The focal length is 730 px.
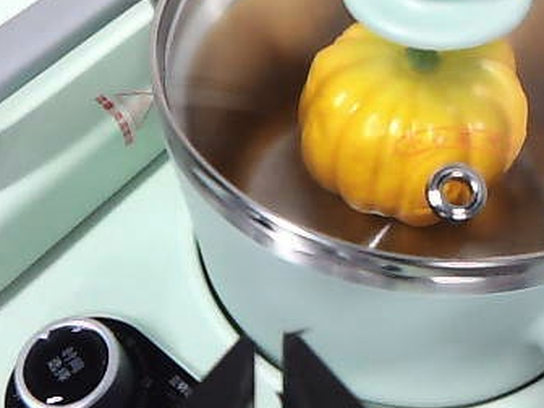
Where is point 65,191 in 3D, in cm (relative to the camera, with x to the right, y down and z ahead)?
(-7.5, -0.4, 26.6)

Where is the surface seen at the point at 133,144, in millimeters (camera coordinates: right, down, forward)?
(-54, -23, 282)

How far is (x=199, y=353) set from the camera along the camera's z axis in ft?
0.82

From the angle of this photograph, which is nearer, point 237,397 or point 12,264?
point 237,397

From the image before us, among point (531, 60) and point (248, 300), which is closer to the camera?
point (248, 300)

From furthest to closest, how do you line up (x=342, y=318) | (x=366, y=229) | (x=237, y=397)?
1. (x=366, y=229)
2. (x=342, y=318)
3. (x=237, y=397)

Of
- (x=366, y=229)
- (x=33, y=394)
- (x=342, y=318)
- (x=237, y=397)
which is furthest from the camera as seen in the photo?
(x=366, y=229)

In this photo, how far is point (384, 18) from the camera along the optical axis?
0.608 ft

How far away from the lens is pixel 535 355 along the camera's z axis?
20.7cm

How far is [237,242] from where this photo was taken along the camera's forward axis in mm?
194

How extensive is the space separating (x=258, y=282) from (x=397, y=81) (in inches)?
3.54

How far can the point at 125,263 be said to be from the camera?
27.3 centimetres

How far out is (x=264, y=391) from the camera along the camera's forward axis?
24.2 cm

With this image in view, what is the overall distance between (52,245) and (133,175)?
42mm

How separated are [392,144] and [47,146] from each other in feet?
0.40

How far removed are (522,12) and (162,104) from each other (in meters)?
0.10

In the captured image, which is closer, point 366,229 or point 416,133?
point 416,133

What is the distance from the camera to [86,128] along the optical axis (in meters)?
0.27

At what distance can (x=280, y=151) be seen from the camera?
0.29 m

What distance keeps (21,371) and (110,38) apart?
5.17 inches

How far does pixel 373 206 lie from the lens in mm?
263

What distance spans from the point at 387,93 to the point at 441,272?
0.10 metres

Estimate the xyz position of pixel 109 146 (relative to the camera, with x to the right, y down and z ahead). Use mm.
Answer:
(-61, -22, 273)
